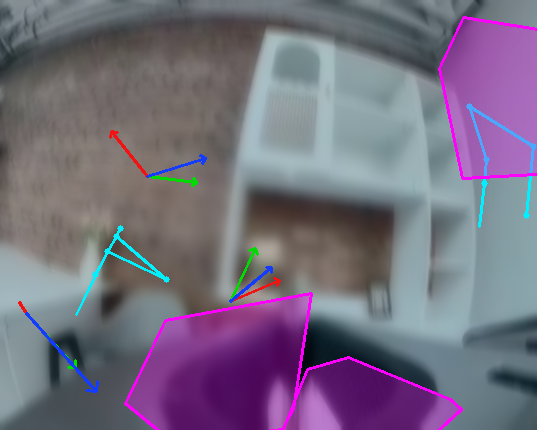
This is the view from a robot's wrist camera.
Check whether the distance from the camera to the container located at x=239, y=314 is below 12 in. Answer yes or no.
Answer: no
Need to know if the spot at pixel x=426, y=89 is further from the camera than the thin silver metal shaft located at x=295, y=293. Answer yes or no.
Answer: yes
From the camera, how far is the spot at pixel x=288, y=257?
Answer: approx. 35.6 in
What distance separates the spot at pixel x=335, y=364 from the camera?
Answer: approx. 3.0 in
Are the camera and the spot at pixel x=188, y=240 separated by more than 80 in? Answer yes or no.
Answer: no
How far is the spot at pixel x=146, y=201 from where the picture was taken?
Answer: approx. 36.7 in
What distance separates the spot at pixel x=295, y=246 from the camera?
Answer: approx. 35.9 in
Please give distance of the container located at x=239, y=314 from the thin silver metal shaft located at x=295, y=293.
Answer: approx. 15.7 in
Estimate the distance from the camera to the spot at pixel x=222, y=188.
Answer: approx. 37.2 in
